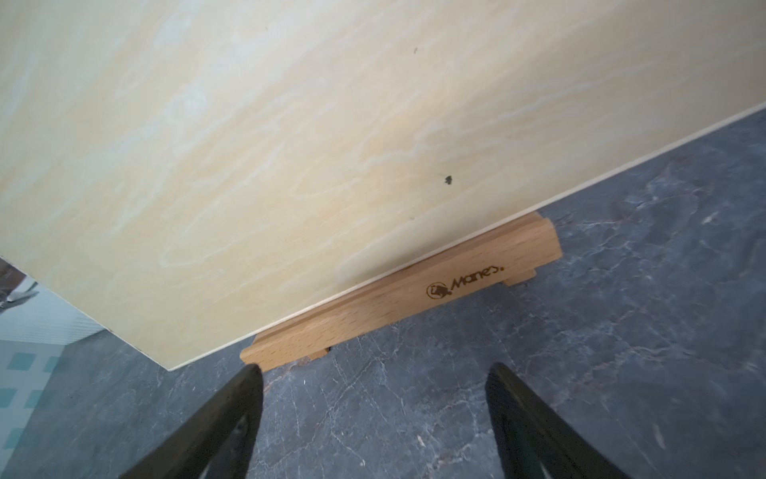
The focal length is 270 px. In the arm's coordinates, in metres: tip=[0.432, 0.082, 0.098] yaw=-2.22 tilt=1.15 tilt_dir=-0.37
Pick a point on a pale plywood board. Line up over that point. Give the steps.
Pale plywood board: at (232, 147)
Spot straight below the gripper: (461, 406)
Gap right in the picture ≈ -0.049 m
Gap up in the picture ≈ 0.093 m
Picture right, in the arm's axes = (cos(yaw), sin(yaw)) = (cos(-2.22), sin(-2.22)) = (-0.605, -0.797)
Picture up, in the arm's axes = (-sin(yaw), cos(yaw)) = (0.797, -0.605)
Move = gap right · picture right + gap up · picture up = -0.049 · (-0.605, -0.797) + 0.093 · (0.797, -0.605) = (0.104, -0.017) m
Target = tip + move = (0.432, 0.082) + (0.104, -0.017) = (0.536, 0.065) m
Distance to move = √(0.104² + (-0.017)²) = 0.105 m
Lined up already (within 0.02 m)? 0.105 ≥ 0.02, so no
